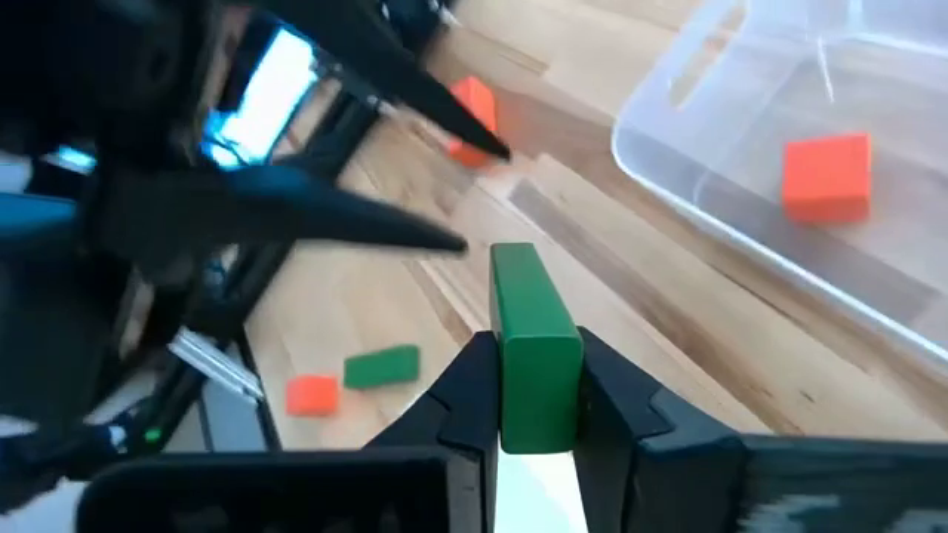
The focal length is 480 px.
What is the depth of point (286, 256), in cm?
54.2
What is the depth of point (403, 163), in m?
0.454
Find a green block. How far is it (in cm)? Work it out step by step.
Position in the image: (532, 344)
Endpoints: (500, 350), (582, 343)
Size in the image = √((582 - 500)² + (350 - 343)²) = 82 px
Actual size ≈ 1.5 cm
Depth = focal length × actual size / size in the image = 480 × 1.5 / 82 = 8.8 cm
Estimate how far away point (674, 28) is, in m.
0.310
